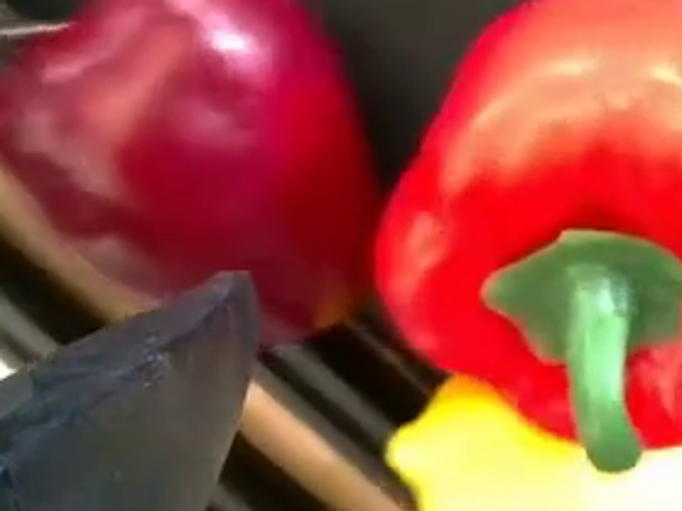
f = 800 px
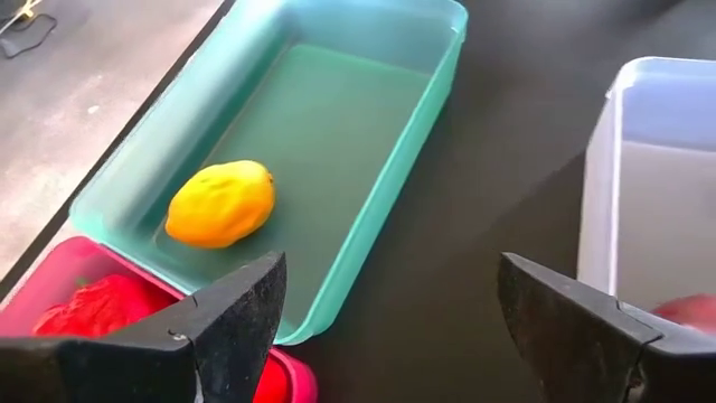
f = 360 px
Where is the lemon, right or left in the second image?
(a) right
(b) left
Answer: b
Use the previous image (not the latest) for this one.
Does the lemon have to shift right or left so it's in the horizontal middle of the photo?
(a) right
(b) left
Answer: b
